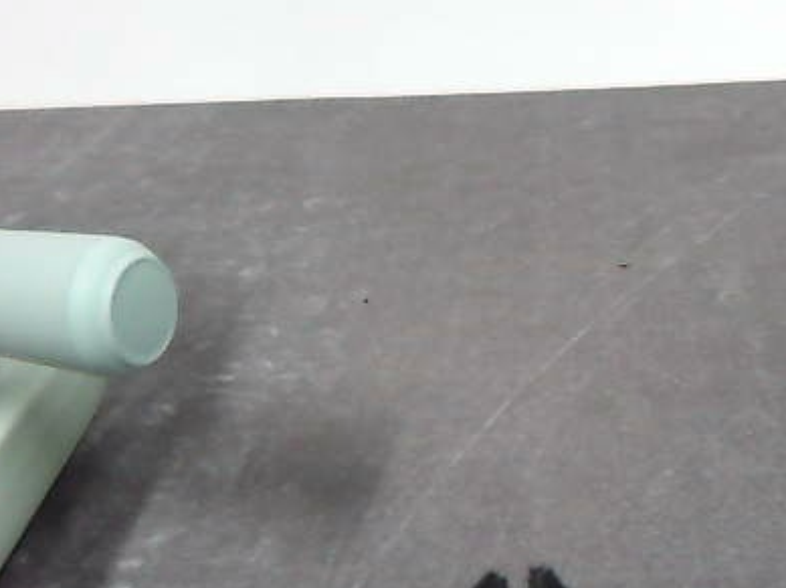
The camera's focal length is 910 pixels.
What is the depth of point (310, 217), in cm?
51.0
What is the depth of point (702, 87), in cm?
69.1
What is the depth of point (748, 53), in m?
0.677
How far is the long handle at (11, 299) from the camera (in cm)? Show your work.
Real size ≈ 2.8 cm
Edge pixels: (8, 354), (16, 231)
Size in the image = √((16 − 8)² + (354 − 231)²) = 123 px
Depth = focal length × real size / size in the image = 910 × 2.8 / 123 = 20.7 cm
